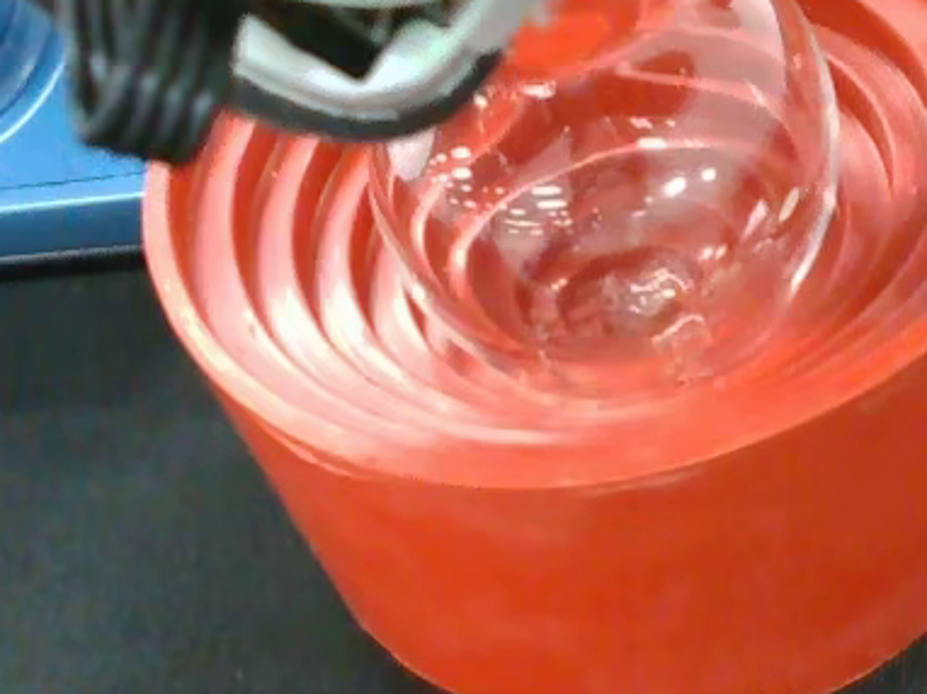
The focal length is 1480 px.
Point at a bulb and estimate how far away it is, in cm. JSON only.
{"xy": [607, 226], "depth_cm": 14.7}
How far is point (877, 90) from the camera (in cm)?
15.5
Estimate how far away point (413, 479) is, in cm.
12.6
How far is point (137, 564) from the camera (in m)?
0.188
